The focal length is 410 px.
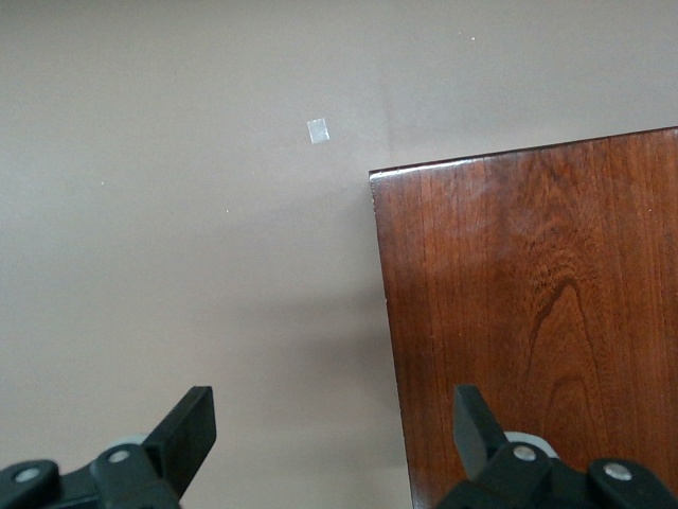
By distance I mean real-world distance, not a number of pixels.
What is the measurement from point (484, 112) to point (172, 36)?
426mm

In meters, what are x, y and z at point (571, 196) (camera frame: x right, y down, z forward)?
(0.190, -0.052, 0.338)

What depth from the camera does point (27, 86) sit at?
1.849 feet

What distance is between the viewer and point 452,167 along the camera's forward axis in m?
0.340

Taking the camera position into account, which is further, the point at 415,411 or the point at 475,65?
the point at 475,65

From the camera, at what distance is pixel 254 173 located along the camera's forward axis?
561mm

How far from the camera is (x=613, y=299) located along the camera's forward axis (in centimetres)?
34.9

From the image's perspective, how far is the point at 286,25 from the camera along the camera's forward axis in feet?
1.745

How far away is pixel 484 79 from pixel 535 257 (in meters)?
0.293

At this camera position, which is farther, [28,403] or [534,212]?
[28,403]

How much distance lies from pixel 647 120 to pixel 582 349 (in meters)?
0.356

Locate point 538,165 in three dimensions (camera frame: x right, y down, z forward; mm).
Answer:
(162, -77, 337)

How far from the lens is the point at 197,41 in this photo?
1.776ft

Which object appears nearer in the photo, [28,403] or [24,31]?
[24,31]

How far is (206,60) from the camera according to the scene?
54.4cm

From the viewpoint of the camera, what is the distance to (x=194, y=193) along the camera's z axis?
570mm

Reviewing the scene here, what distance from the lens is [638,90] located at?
0.518 metres

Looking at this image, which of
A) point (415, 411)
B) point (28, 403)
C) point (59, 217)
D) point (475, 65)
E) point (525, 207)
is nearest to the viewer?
point (525, 207)

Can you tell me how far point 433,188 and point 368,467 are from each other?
0.459m

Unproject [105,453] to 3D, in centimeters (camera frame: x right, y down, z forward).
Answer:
(-6.3, 5.1, 10.7)

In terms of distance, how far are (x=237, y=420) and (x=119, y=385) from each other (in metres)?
0.189

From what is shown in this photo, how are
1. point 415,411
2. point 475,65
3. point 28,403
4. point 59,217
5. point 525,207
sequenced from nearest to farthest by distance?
point 525,207
point 415,411
point 475,65
point 59,217
point 28,403

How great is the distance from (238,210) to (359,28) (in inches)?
11.32
